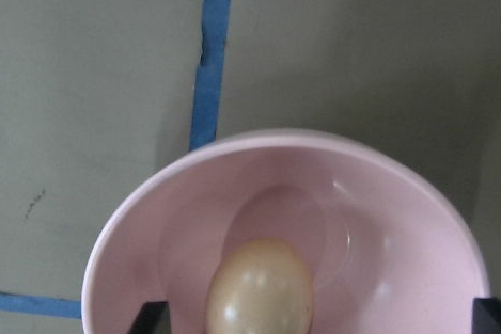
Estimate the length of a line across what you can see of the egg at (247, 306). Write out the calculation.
Real span: about 4.3 cm
Edges: (207, 302), (312, 314)
Span in pixels = sqrt((312 - 207)^2 + (314 - 302)^2) = 106 px
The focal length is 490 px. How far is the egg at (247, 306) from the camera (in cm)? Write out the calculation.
Distance from the camera = focal length * real span / span in pixels = 490 * 4.3 / 106 = 19.9 cm
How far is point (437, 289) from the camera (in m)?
0.181
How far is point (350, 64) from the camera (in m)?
0.194
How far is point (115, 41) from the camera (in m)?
0.191
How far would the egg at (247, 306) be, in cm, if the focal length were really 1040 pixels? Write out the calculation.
Distance from the camera = focal length * real span / span in pixels = 1040 * 4.3 / 106 = 42.2 cm
